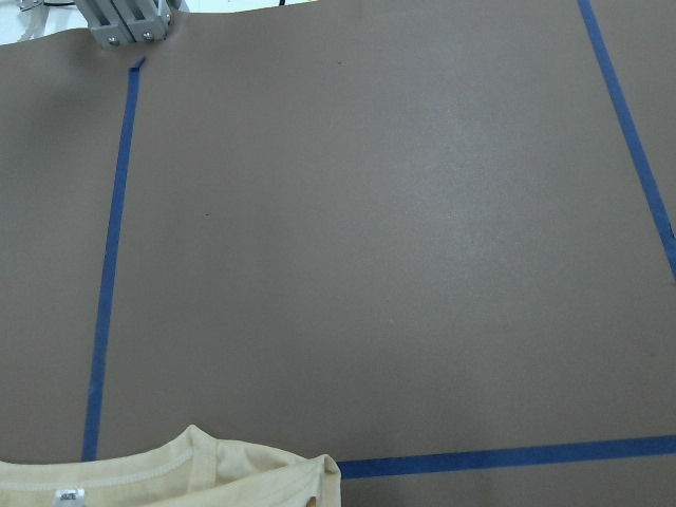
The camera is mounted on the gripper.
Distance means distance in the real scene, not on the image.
<question>need distance the point at (288,26) to the point at (82,258)
A rough figure will do.</question>
<answer>~0.27 meters.</answer>
<question>what is distance of the point at (189,455) to the camera
A rough figure will do.</question>
<answer>~0.30 meters.</answer>
<question>Depth of the point at (464,186) from the viewer? A rough figure will do.</question>
<answer>~0.36 meters.</answer>
<question>From this vantage point, how far off is the point at (336,154)? A rough figure will do.</question>
<answer>~0.39 meters.</answer>
